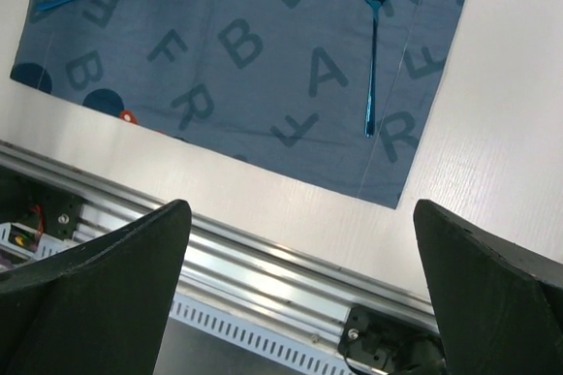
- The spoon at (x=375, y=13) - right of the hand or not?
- Yep
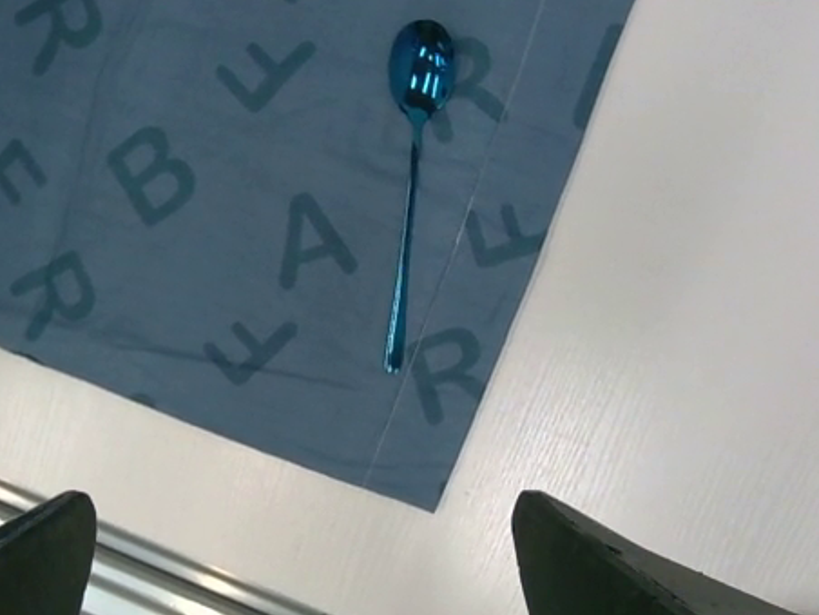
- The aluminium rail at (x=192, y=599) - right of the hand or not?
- Nope
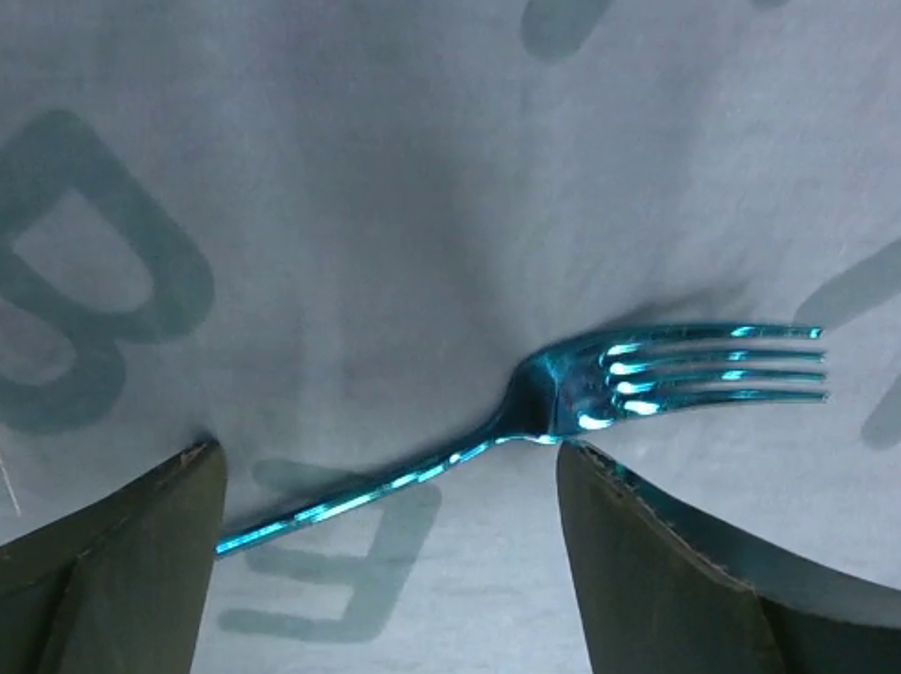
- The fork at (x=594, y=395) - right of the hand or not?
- Yep
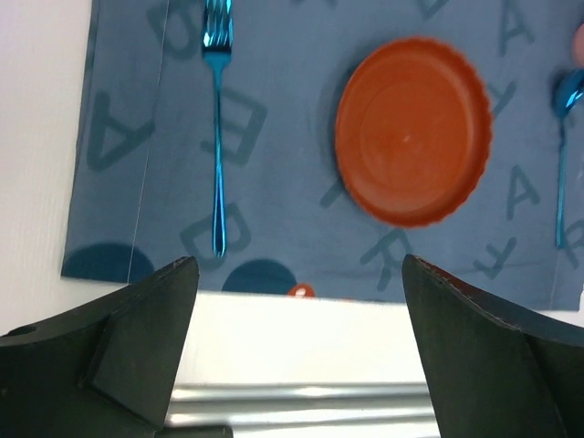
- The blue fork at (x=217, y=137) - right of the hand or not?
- Nope
